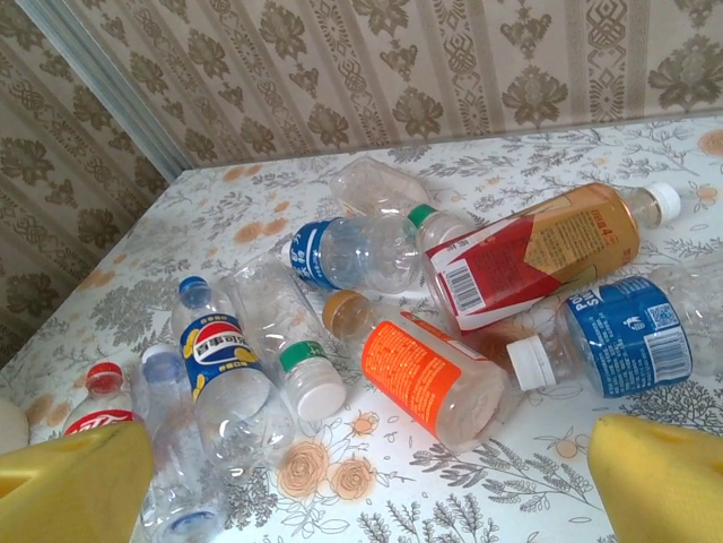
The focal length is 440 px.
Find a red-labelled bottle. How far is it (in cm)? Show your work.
Position in the image: (531, 255)
Endpoints: (440, 306), (670, 186)
Size in pixels = √((670 − 440)² + (306 − 186)²) = 259 px
Real size ≈ 18.6 cm
Distance from the camera = focal length × real size / size in pixels = 440 × 18.6 / 259 = 31.6 cm
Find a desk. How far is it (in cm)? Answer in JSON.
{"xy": [486, 487], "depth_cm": 26.6}
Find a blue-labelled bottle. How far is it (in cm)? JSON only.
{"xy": [623, 336], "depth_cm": 23.4}
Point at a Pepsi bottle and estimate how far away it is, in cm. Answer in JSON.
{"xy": [223, 360], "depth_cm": 34.2}
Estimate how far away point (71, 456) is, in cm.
7.3
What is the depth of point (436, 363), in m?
0.262
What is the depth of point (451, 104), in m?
0.532
